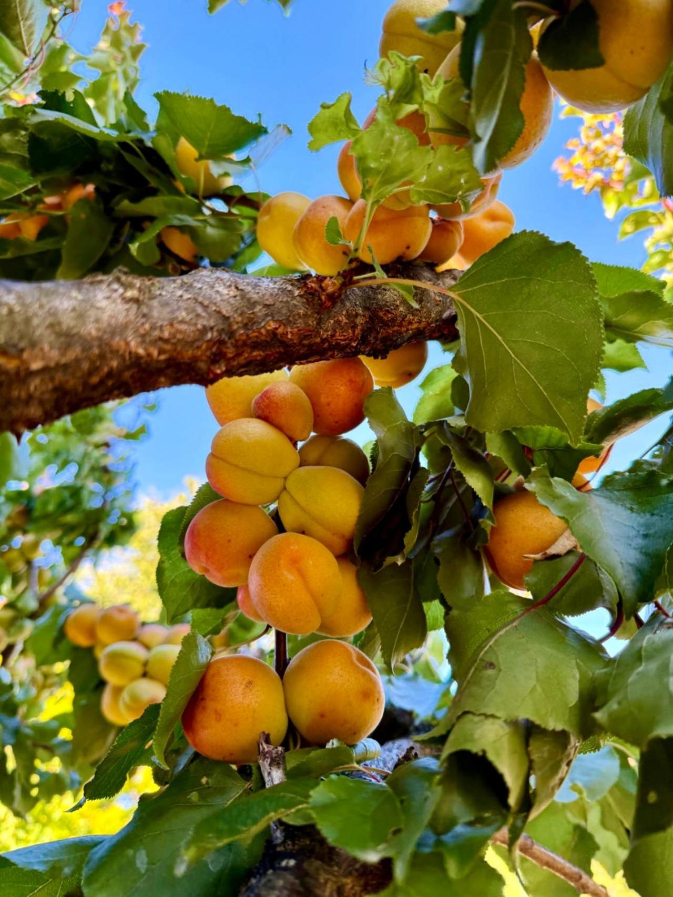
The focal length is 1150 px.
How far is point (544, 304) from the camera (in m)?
0.47
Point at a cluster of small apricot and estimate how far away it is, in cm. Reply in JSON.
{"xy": [290, 555], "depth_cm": 48.7}
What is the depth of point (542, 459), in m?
0.54
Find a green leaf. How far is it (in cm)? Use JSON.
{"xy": [529, 335], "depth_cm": 47.3}
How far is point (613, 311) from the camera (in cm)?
54.5
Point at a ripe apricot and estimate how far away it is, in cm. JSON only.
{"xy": [235, 710], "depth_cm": 47.4}
